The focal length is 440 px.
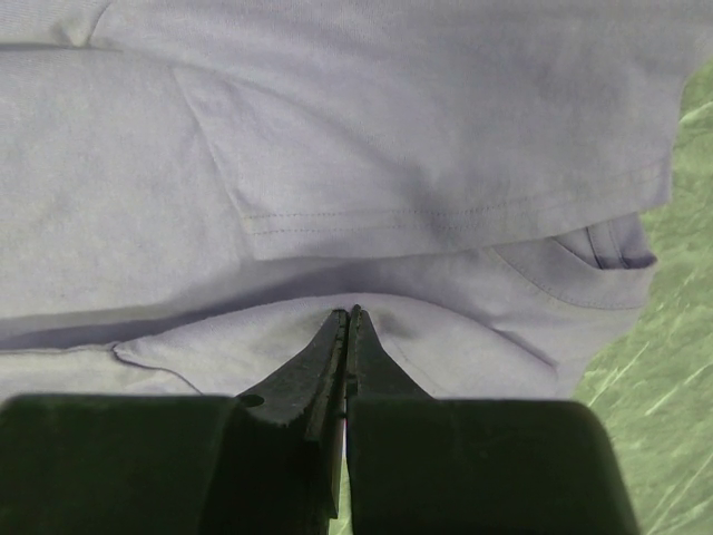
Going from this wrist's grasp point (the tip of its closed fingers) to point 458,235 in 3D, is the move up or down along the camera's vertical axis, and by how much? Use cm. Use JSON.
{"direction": "up", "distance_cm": 3.1}

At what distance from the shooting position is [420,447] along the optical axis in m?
0.031

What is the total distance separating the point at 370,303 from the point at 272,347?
48 millimetres

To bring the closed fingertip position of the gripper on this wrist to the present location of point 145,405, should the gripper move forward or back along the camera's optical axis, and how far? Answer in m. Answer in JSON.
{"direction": "back", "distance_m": 0.115}

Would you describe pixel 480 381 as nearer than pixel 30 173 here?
No

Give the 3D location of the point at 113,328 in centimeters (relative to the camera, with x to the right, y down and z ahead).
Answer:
(-10.8, 2.7, 18.5)

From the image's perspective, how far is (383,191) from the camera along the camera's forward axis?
0.570ft

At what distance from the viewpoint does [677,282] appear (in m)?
0.227

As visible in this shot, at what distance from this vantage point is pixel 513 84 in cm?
16.3

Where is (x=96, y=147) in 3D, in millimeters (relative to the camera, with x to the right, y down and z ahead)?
(-95, -42, 154)

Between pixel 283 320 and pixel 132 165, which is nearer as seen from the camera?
pixel 132 165

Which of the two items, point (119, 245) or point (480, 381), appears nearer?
point (119, 245)

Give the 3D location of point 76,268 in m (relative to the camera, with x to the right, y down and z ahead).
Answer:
(-0.114, 0.001, 0.172)

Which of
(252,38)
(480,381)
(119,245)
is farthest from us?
(480,381)

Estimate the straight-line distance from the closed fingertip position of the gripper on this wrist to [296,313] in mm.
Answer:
42

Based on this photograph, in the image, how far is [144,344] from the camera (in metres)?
0.187

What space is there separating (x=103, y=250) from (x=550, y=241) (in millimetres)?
187

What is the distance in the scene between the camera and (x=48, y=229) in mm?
163

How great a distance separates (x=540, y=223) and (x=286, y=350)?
0.124 meters

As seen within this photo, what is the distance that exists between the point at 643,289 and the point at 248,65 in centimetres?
19.4

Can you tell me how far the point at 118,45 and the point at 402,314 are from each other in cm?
14.4

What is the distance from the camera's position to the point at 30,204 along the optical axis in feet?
0.518

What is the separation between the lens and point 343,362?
0.104 metres

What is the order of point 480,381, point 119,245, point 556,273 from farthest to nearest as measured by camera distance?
point 480,381, point 556,273, point 119,245

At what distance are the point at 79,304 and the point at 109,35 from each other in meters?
0.105

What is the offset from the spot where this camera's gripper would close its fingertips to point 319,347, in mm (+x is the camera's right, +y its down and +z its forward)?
(-6, 1, -43)

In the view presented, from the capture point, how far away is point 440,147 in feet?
0.557
